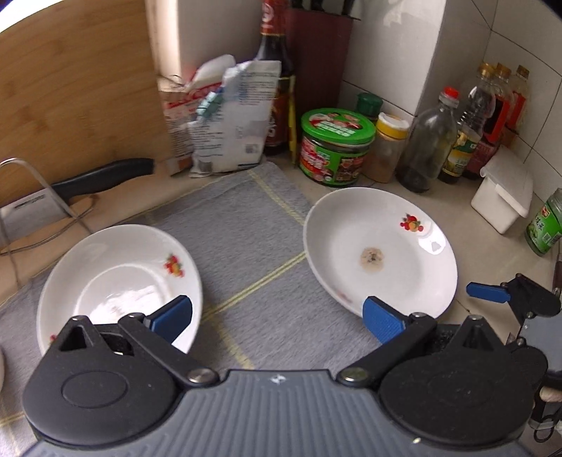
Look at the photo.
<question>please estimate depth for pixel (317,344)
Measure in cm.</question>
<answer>Around 22.2 cm.</answer>
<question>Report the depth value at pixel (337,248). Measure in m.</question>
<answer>Around 0.285 m.</answer>
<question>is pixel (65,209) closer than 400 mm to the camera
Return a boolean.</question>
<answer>True</answer>
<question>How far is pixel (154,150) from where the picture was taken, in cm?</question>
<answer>Around 28.2 cm.</answer>
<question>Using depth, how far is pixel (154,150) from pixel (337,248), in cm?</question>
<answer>Around 24.7 cm.</answer>
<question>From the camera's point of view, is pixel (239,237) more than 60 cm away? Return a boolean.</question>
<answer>False</answer>
